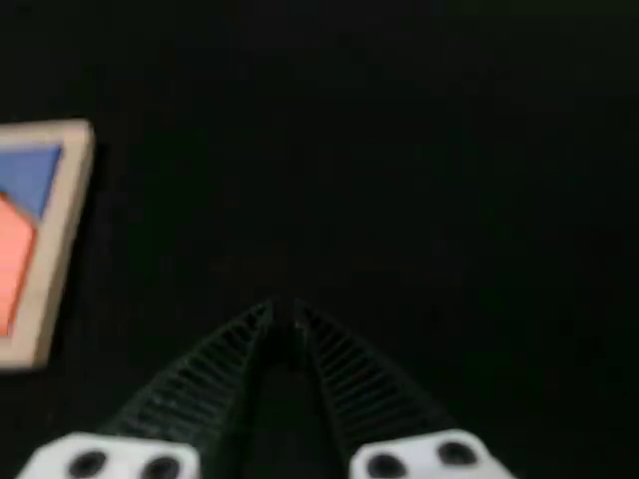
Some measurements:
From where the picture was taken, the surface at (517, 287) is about 17.2 centimetres away.
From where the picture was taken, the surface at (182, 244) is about 18.1 centimetres away.
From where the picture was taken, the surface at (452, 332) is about 16.6 centimetres away.
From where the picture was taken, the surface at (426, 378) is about 16.0 centimetres away.
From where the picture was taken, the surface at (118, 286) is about 17.5 centimetres away.
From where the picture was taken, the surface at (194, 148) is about 20.0 centimetres away.
